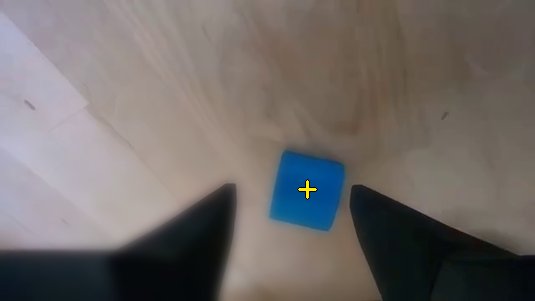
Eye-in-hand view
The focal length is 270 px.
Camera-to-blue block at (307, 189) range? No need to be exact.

12 cm

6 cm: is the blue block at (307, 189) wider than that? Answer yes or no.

no

